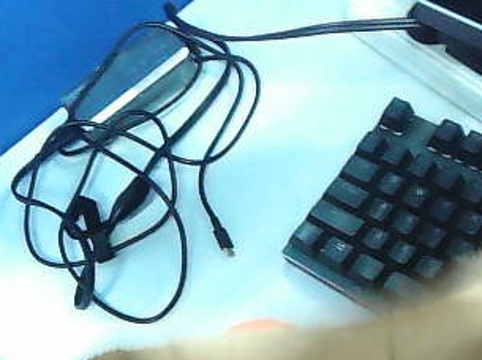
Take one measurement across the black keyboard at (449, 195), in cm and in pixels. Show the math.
Real size ~ 12.3 cm
Edge pixels: (406, 295), (477, 132)
Apparent size = sqrt((477 - 406)**2 + (295 - 132)**2) = 178 px
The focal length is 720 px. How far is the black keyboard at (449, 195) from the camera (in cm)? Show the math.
Distance = focal length * real size / apparent size = 720 * 12.3 / 178 = 49.8 cm
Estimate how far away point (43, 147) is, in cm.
60.4
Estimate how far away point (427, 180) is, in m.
0.48
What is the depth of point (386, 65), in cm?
57.3
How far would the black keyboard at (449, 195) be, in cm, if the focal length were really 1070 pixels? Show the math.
Distance = focal length * real size / apparent size = 1070 * 12.3 / 178 = 73.9 cm
